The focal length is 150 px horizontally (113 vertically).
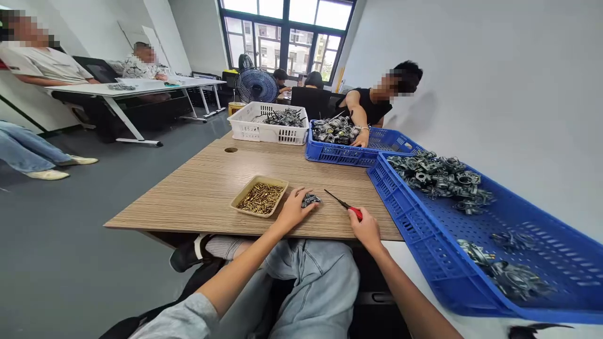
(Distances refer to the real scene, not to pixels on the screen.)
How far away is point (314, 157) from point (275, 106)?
2.829 feet

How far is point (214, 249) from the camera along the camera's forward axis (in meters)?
0.493

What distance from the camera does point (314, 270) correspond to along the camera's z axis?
0.385 meters

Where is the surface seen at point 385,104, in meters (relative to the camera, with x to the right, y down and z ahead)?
(0.631, -0.664, 1.160)

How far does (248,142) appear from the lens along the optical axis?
84.4 cm

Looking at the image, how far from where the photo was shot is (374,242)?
1.231 ft

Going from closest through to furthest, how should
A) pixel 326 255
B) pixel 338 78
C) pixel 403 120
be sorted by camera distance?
1. pixel 326 255
2. pixel 403 120
3. pixel 338 78

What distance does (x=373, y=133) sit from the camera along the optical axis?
112.6 cm

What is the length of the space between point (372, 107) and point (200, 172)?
1.291 metres

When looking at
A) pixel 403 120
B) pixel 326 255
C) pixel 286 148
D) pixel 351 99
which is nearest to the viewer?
pixel 326 255

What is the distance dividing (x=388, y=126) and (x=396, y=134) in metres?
0.420

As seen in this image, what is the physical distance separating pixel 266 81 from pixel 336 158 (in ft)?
4.825

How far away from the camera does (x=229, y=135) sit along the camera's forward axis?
847 millimetres

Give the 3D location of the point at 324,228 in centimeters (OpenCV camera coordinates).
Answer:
(5.7, 23.1, 43.8)

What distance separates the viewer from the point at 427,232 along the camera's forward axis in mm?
404

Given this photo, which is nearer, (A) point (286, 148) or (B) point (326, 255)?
(B) point (326, 255)

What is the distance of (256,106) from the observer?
3.931ft

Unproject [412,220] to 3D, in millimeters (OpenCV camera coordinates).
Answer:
(312, 199, 431)

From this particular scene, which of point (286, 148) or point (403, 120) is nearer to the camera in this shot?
point (286, 148)

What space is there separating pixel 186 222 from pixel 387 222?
60.1 cm

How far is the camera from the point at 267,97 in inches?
62.28

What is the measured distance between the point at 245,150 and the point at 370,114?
110.0cm
